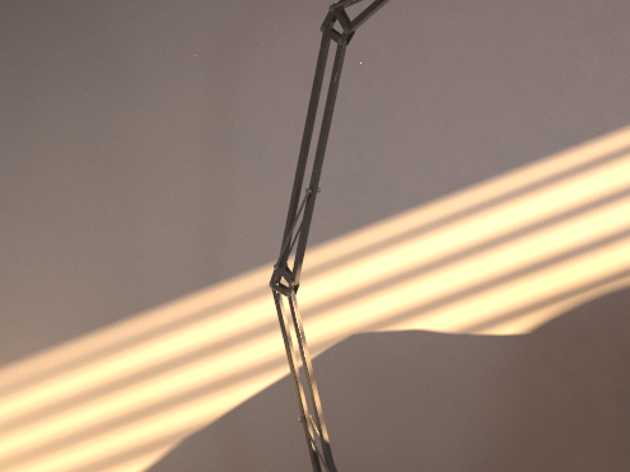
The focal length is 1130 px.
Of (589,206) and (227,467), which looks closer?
(589,206)

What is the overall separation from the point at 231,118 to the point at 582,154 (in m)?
0.61

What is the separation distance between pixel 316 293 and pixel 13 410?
2.06 ft

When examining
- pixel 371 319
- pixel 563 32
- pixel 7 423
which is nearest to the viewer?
pixel 563 32

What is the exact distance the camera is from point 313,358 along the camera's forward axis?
6.68 ft

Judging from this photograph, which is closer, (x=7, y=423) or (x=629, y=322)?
(x=629, y=322)

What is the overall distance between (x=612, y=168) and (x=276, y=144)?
577 millimetres

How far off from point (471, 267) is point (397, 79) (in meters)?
0.34

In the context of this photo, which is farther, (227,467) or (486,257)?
(227,467)

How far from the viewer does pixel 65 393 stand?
2127 mm

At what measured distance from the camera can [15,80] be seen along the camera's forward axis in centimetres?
205

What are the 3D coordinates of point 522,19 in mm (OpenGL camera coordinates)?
(344, 356, -1890)

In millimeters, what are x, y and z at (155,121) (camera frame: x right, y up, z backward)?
(-274, 196, -2021)

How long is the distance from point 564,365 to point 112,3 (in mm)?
998

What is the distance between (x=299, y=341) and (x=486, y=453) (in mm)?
458

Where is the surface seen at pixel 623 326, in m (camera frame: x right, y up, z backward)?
(0.54, -0.16, -1.93)

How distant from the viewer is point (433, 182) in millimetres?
1954

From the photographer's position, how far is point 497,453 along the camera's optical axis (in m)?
2.00

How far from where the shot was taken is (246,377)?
2062mm

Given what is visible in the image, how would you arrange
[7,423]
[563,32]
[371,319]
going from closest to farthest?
1. [563,32]
2. [371,319]
3. [7,423]

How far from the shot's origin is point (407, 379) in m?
2.01

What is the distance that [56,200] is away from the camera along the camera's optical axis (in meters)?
2.07

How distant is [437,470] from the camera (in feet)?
6.65
